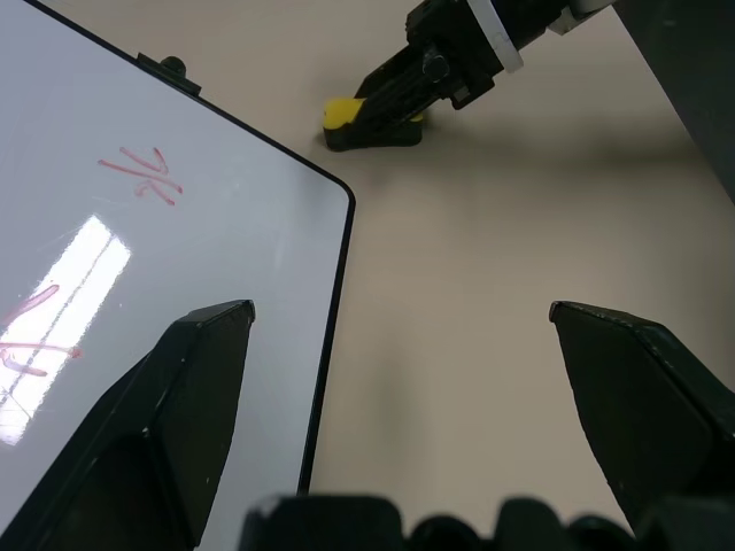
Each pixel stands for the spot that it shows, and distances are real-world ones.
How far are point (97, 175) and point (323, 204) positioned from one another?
0.109 meters

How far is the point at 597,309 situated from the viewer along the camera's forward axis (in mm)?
91

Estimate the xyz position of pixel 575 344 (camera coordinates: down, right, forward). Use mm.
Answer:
(14, 43, 94)

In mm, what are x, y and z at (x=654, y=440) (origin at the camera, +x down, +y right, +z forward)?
(25, 44, 68)

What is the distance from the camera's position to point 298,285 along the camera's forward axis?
0.208 m

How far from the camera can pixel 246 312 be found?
3.96 inches

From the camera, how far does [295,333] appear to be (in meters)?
0.195

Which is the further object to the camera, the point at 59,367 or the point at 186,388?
the point at 59,367

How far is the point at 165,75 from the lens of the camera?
213mm

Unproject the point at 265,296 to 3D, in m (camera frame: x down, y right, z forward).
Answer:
(0.008, -0.044, 0.195)

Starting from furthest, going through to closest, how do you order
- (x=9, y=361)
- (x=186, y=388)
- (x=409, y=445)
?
(x=409, y=445) → (x=9, y=361) → (x=186, y=388)

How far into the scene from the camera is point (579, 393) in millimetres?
92

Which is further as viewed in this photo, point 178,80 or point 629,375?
point 178,80

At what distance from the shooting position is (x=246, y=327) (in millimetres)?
100

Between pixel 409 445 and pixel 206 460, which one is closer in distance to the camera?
pixel 206 460

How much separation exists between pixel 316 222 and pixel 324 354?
7.2 cm

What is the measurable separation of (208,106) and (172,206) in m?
0.066

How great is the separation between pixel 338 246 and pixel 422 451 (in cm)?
11.0

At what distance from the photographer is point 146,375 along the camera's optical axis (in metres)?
0.065

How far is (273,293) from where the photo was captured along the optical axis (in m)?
0.198

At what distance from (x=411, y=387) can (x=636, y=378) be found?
0.450 feet

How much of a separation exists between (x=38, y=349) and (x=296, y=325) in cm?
9.3

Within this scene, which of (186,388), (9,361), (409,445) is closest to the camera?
(186,388)
